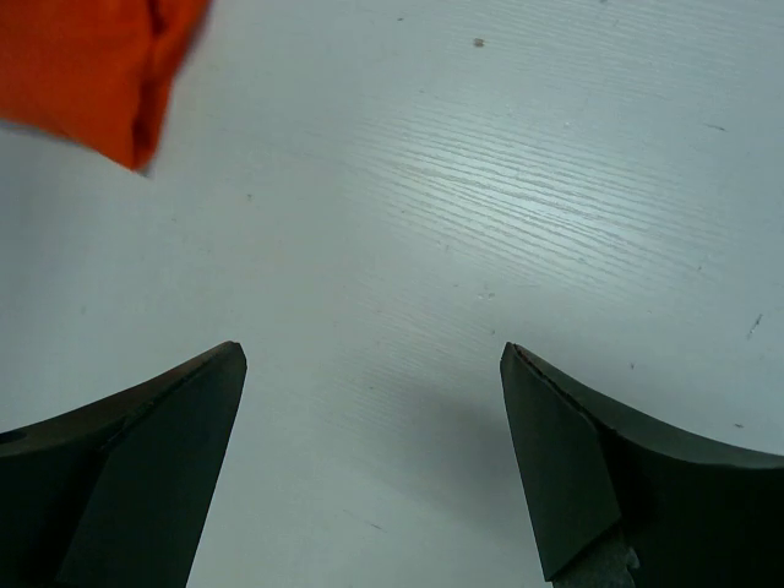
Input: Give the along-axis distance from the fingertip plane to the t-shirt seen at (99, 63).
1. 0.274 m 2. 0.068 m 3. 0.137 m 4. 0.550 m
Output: 1
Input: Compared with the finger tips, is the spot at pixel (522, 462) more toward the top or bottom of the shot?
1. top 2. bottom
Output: 2
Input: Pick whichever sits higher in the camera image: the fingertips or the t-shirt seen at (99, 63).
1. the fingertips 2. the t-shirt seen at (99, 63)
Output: 2
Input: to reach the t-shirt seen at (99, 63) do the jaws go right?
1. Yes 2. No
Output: 2
